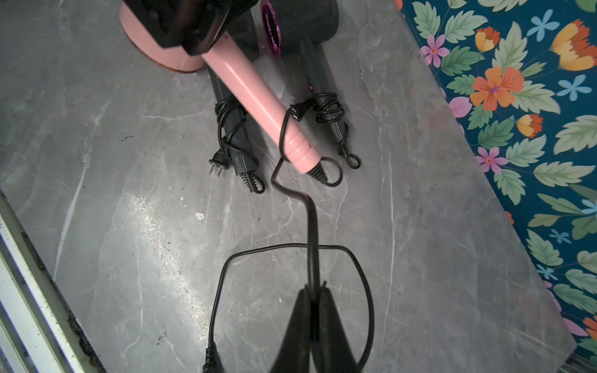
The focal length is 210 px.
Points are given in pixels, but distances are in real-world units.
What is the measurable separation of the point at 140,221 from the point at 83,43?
0.268m

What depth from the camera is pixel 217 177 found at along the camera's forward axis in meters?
0.337

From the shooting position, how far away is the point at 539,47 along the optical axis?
0.968 ft

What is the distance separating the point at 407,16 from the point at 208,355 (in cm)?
67.5

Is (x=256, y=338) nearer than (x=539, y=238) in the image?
Yes

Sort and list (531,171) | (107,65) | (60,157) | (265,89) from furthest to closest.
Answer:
(531,171)
(107,65)
(60,157)
(265,89)

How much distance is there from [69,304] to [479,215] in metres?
0.699

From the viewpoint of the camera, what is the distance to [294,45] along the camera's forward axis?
1.072ft

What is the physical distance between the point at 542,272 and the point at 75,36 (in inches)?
36.24

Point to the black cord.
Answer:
[312,232]

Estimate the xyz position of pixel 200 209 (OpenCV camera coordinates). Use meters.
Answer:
(-0.168, 0.041, 0.326)

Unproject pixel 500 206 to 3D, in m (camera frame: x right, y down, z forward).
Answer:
(0.409, 0.050, 0.446)

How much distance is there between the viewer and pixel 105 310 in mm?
289

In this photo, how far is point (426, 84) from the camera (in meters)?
0.438

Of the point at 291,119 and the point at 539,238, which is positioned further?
the point at 539,238

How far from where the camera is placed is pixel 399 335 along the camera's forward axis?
371 mm

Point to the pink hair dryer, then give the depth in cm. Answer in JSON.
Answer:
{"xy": [255, 96], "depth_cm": 21.3}

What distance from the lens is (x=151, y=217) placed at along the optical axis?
0.312 metres

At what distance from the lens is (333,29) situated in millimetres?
344
